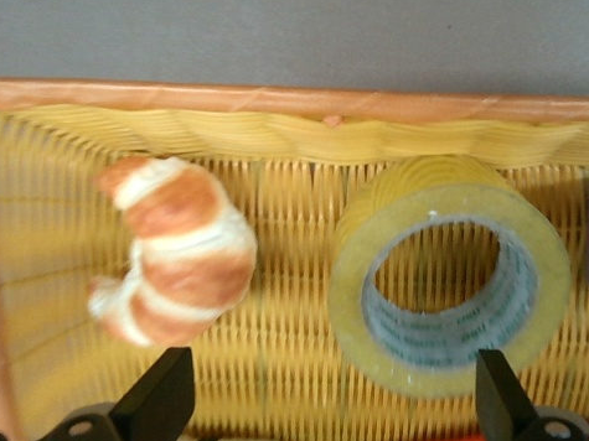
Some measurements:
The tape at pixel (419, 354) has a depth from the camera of 23.5cm.
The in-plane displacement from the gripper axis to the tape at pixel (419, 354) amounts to 3.7cm right and 2.2cm down.
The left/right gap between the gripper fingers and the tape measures 3.7cm right.
